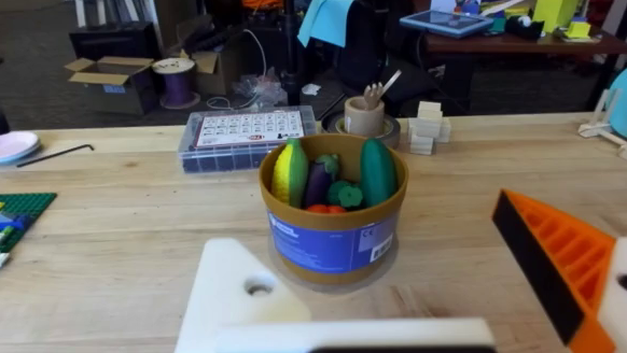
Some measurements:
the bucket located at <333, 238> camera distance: 32.2 cm
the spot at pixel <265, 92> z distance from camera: 248.5 cm
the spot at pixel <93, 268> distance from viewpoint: 40.0 cm
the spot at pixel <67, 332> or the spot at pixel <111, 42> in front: the spot at pixel <67, 332>
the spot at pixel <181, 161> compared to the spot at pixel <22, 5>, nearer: the spot at pixel <181, 161>
